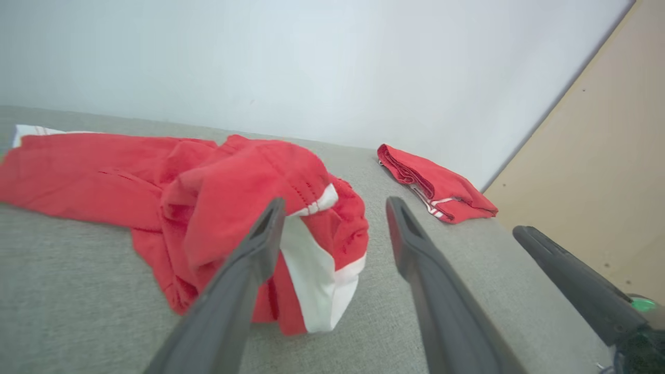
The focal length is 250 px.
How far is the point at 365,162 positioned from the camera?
45.3cm

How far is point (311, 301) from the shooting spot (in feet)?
0.462

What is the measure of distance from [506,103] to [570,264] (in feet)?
3.022

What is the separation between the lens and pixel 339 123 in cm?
64.9

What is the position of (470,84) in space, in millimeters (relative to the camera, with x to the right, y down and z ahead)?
(421, -347, 757)

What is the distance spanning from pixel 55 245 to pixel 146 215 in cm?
5.3

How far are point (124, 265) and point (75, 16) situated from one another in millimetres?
410

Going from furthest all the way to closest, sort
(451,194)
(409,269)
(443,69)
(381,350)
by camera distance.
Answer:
(443,69), (451,194), (381,350), (409,269)

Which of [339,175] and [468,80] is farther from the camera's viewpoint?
[468,80]

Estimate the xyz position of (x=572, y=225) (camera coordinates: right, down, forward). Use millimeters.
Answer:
(999, 117, 1008)

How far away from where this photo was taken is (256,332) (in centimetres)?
16.2

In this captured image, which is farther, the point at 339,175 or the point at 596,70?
the point at 596,70

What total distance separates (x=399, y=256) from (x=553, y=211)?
1.341 metres

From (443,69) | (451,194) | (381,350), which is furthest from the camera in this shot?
(443,69)

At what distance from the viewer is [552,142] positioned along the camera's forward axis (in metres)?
1.042

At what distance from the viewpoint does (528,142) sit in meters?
1.115

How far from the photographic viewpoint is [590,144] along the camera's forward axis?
0.937 m

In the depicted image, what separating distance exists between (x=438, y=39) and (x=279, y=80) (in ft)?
1.355

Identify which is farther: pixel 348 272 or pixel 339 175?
pixel 339 175

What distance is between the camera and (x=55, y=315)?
125 mm

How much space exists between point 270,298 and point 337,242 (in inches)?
2.22

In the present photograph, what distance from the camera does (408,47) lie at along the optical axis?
0.595 meters

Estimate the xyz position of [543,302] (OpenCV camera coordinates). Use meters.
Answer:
(0.287, 0.143, 0.331)
